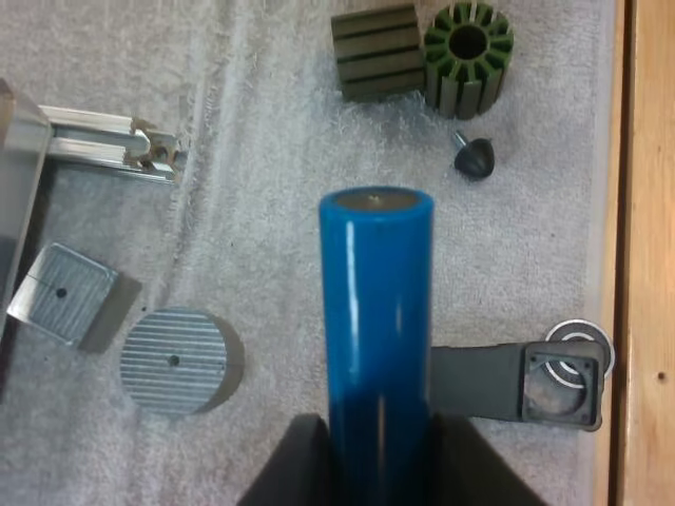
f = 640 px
Q: Which side is the blue cylinder on compared to the ribbed metal fixture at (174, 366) in the image, right or left?
A: Right.
Q: In this gripper camera view, is the ribbed metal fixture too wide to fit between fingers that open to 2.5 centimetres? (yes/no)
A: Yes.
Q: From the camera's viewpoint, does the ribbed metal fixture sit closer or farther than the blue cylinder?
A: Farther.
Q: On the screen, to get to the blue cylinder, which vertical direction does the ribbed metal fixture need to take?
A: Up.
